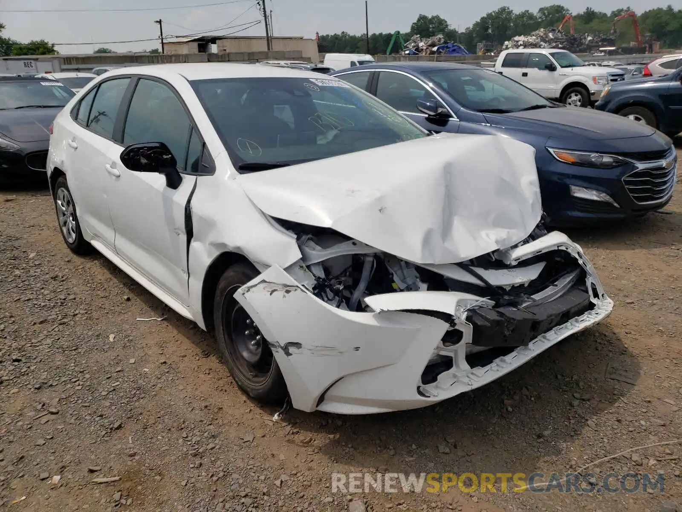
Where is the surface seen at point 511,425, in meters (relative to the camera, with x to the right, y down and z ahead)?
(0.83, 0.82, 2.75)

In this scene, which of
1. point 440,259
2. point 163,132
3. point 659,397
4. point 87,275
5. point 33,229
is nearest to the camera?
point 440,259

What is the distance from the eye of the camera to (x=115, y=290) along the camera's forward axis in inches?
175

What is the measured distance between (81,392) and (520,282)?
2402mm

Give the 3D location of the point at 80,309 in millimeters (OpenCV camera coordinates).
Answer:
(-1909, 389, 4133)

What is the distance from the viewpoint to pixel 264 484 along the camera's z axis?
7.98 feet

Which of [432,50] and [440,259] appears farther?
[432,50]

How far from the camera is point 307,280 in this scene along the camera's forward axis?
245cm

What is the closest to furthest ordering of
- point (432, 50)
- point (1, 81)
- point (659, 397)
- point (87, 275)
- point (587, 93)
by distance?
point (659, 397) → point (87, 275) → point (1, 81) → point (587, 93) → point (432, 50)

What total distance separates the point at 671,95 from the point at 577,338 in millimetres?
7857

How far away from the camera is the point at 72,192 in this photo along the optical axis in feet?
15.2

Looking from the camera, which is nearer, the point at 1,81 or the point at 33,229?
the point at 33,229

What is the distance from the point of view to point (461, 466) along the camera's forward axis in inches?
98.5

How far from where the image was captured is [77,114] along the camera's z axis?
4742 mm

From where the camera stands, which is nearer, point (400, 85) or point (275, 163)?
point (275, 163)

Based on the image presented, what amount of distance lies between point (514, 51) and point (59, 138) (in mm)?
14508

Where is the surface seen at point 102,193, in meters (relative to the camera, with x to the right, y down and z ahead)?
(-1.69, -0.45, 4.00)

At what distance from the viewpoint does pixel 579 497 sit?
7.52 ft

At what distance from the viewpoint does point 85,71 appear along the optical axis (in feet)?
94.1

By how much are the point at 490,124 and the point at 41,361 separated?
14.7 ft

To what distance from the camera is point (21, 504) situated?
236cm

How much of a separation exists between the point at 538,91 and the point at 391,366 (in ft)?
50.0

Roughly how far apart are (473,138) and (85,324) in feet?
9.39
